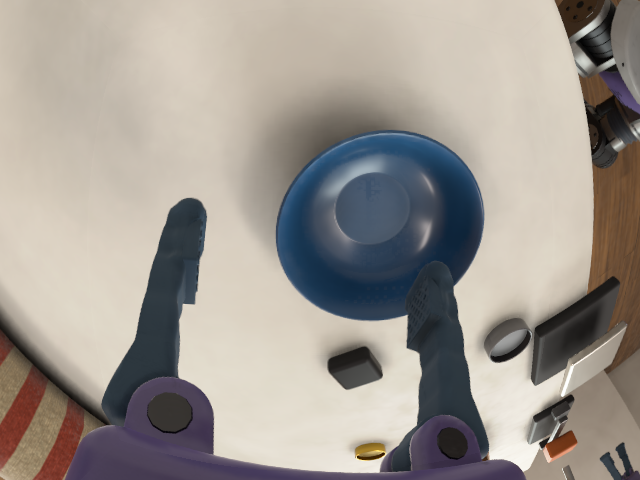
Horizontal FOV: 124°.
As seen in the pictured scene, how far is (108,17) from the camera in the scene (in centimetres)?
12.7

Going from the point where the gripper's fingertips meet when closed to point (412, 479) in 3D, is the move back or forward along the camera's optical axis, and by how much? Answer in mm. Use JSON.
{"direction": "back", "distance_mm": 98}

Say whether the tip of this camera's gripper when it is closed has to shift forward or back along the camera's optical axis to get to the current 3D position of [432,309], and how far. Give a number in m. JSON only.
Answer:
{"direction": "back", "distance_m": 0.030}

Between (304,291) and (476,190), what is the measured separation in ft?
0.376

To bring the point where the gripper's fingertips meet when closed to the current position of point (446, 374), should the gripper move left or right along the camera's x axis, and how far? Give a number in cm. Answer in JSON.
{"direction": "right", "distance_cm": 4.2}

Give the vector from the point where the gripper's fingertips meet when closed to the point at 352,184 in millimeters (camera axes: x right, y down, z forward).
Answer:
(24, -43, 52)

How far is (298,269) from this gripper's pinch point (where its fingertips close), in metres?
0.045

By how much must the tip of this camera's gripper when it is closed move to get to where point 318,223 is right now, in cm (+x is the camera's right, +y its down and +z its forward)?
(0.2, -1.8, 5.9)

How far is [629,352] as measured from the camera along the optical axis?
1844 mm

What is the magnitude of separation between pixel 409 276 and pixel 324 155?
11.1cm

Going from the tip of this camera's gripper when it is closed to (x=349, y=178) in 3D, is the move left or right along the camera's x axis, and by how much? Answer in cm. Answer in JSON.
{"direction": "right", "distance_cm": 2.1}

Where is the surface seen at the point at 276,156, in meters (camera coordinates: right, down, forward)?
(-0.028, -0.054, 0.185)

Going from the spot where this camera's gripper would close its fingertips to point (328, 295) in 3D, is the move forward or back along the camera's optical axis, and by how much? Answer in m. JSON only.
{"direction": "forward", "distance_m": 0.053}

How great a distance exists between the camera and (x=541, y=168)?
18.5 centimetres

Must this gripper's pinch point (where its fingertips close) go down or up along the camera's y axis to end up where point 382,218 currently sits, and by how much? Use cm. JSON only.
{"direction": "up", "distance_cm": 2.2}

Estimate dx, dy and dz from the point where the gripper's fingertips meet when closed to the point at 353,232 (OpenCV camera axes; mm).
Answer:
(26, -13, 69)

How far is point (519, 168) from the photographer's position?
0.186 metres

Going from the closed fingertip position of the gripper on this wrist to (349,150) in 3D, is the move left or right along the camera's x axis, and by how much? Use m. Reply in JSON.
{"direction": "right", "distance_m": 0.020}

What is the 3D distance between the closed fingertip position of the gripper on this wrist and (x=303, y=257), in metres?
0.052
